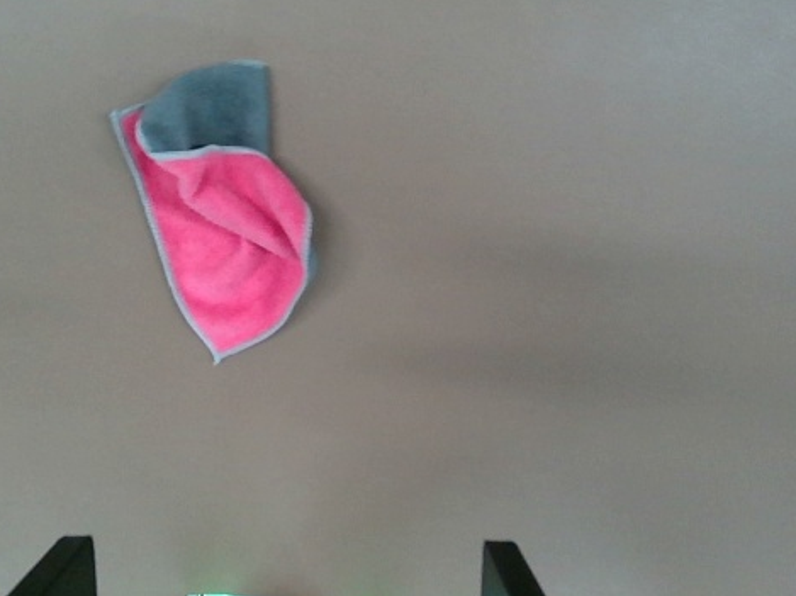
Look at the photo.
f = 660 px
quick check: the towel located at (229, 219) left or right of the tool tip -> left
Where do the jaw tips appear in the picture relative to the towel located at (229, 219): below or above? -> below
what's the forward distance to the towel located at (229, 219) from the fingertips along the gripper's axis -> roughly 36.5 centimeters
